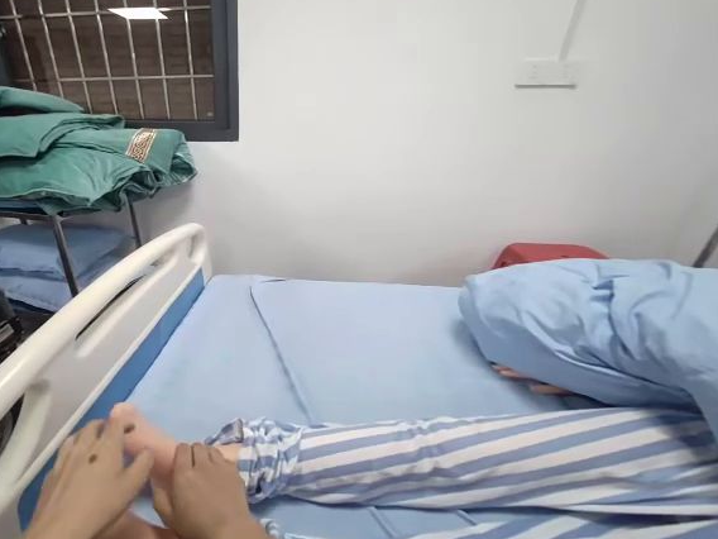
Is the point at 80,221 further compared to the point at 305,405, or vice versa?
the point at 80,221

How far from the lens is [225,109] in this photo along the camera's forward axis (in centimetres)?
120.1

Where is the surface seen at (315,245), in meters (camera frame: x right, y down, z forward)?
(-0.145, -0.105, 1.286)

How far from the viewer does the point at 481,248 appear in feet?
4.774

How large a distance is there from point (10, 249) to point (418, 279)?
1445 mm

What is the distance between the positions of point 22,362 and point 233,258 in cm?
100.7

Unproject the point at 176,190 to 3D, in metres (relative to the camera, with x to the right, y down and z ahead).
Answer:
(-0.718, -0.415, 1.414)

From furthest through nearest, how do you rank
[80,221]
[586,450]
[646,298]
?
[80,221] > [646,298] > [586,450]

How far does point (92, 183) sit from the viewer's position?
0.855 m

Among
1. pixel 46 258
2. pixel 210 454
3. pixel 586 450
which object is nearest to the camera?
pixel 210 454

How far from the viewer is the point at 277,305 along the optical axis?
39.49 inches

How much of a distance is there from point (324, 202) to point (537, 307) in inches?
28.83

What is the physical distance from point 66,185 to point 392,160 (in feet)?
3.062

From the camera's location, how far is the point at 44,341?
1.318ft

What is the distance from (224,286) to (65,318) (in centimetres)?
61.3

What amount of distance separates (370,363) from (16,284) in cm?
132.1

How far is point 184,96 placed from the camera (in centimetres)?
133.6

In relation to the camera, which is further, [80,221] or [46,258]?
[80,221]

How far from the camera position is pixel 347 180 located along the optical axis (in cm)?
125.8

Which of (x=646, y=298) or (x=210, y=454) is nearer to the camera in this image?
(x=210, y=454)

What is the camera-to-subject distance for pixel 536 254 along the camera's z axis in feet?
5.061

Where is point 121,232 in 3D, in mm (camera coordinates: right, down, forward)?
(-979, -197, 1442)

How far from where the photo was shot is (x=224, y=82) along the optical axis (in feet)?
3.766
